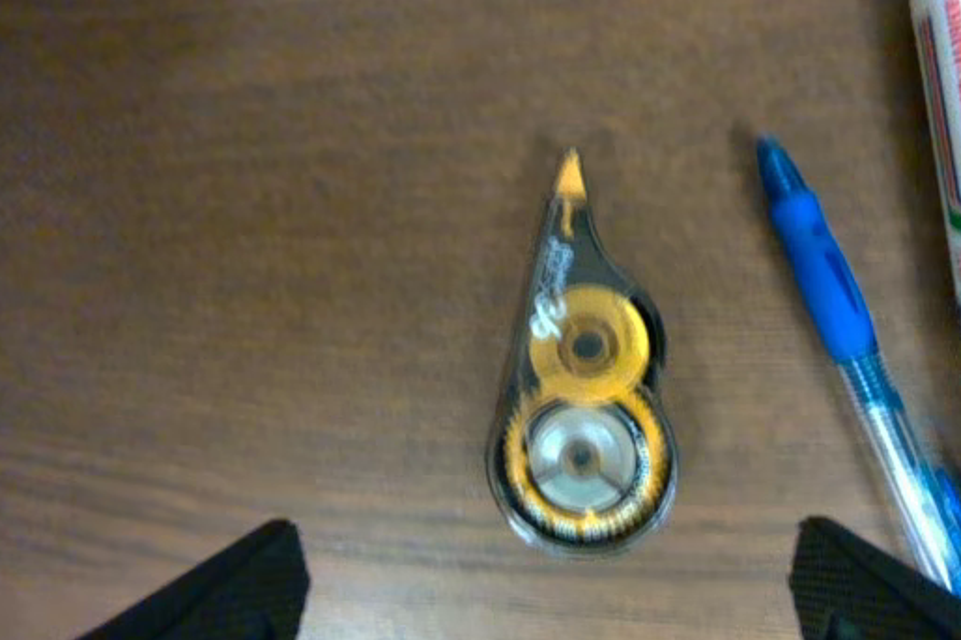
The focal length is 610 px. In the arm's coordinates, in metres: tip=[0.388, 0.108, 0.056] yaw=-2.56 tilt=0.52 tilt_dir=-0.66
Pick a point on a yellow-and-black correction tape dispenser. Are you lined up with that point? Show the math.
Yellow-and-black correction tape dispenser: pixel (582, 444)
Where the gripper would land: (593, 480)
Gap right in the picture: about -0.003 m
Gap up in the picture: about 0.009 m
Picture right, in the arm's axes = (cos(yaw), sin(yaw)) = (cos(-2.56), sin(-2.56)) = (-0.836, -0.549)
Picture up, in the arm's axes = (-sin(yaw), cos(yaw)) = (0.549, -0.836)
Move = gap right * picture right + gap up * picture up = -0.003 * (-0.836, -0.549) + 0.009 * (0.549, -0.836) = (0.007, -0.006) m
Goal = tip + move = (0.388, 0.108) + (0.007, -0.006) = (0.395, 0.102) m
Length of the move = sqrt(0.007^2 + (-0.006)^2) = 0.009 m
Lined up (within 0.02 m)? 0.009 < 0.02, so yes
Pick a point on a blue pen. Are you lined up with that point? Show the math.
Blue pen: pixel (956, 560)
Where the gripper would land: (593, 480)
Gap right in the picture: about 0.084 m
Gap up in the picture: about -0.016 m
Picture right, in the arm's axes = (cos(yaw), sin(yaw)) = (cos(-2.56), sin(-2.56)) = (-0.836, -0.549)
Picture up, in the arm's axes = (-sin(yaw), cos(yaw)) = (0.549, -0.836)
Move = gap right * picture right + gap up * picture up = 0.084 * (-0.836, -0.549) + (-0.016) * (0.549, -0.836) = (-0.079, -0.033) m
Goal = tip + move = (0.388, 0.108) + (-0.079, -0.033) = (0.309, 0.075) m
Length of the move = sqrt((-0.079)^2 + (-0.033)^2) = 0.086 m
Lined up (within 0.02 m)? 0.086 >= 0.02, so no
